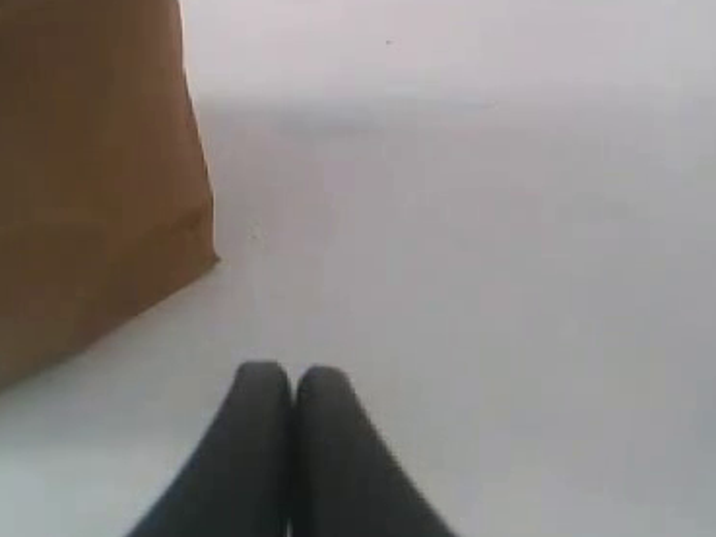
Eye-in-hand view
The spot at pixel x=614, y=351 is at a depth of 35.7 centimeters.
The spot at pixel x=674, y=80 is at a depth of 49.9 centimeters.
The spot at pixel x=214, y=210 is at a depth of 43.4 centimeters.
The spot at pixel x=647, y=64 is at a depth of 51.3 centimeters.
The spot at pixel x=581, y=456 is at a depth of 32.2 centimeters.
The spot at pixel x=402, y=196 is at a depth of 43.7 centimeters.
